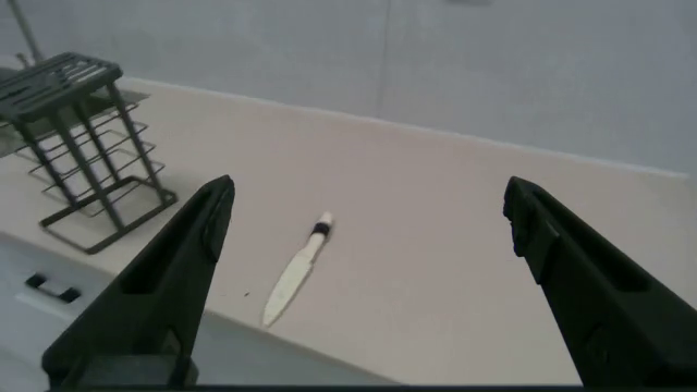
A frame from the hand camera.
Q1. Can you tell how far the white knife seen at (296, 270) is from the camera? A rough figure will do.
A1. Roughly 43 centimeters

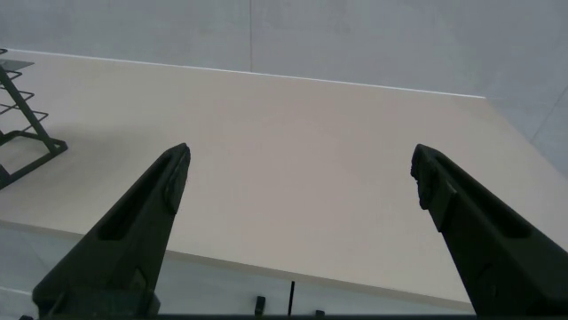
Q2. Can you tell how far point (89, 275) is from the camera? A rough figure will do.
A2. Roughly 6 centimeters

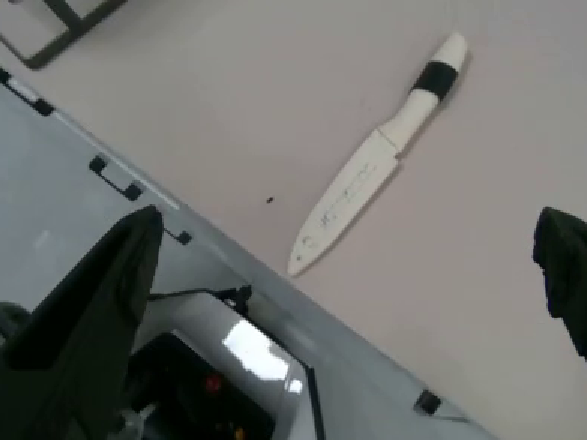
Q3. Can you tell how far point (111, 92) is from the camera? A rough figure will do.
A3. Roughly 36 centimeters

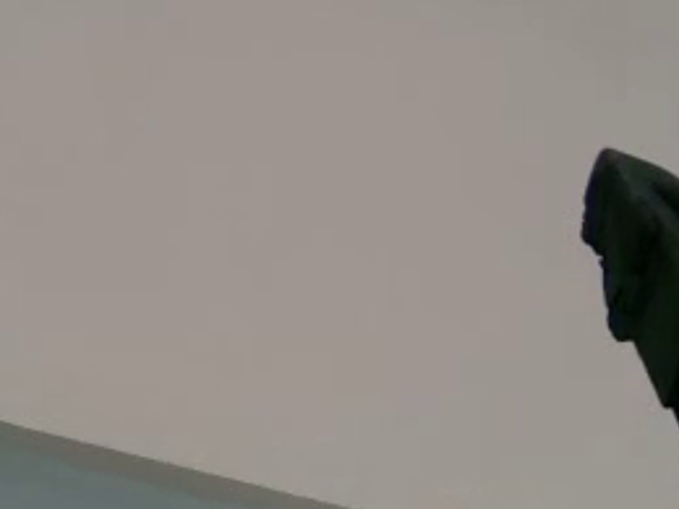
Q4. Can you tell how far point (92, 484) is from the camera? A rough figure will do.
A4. Roughly 34 centimeters

